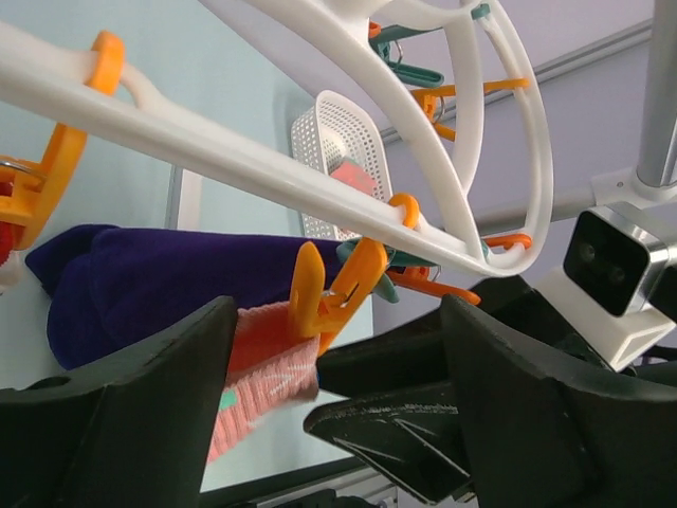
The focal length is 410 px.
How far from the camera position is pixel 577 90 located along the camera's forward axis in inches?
30.11

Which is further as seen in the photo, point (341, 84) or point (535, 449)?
point (341, 84)

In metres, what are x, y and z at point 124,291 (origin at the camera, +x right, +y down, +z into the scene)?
(-0.139, 0.024, 0.275)

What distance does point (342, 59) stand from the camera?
110 mm

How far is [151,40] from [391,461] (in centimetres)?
55.6

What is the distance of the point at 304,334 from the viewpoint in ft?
0.52

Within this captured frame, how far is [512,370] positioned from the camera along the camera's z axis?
8.8cm

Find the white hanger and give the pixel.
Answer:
(266,170)

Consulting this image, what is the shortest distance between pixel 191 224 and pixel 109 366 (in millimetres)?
449

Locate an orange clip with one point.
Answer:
(318, 291)

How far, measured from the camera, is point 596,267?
190mm

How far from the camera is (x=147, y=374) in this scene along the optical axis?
0.08 metres

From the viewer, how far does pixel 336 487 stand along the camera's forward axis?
0.70 m

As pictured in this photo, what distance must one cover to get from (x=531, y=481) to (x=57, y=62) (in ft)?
0.37

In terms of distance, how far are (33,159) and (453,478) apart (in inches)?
16.97

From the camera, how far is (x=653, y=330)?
176 mm

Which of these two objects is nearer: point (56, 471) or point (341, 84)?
point (56, 471)

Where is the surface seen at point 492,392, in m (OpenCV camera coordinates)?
(0.039, 0.034, 0.100)

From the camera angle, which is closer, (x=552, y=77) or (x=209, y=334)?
(x=209, y=334)
